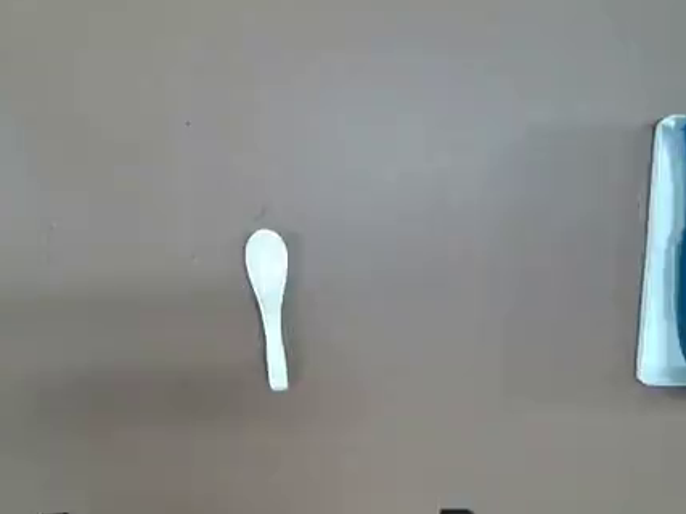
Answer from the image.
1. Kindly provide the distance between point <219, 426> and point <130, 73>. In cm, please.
32 cm
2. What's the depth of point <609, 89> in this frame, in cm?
56 cm
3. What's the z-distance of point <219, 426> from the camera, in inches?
22 in
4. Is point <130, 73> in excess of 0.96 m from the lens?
no
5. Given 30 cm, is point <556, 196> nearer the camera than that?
no
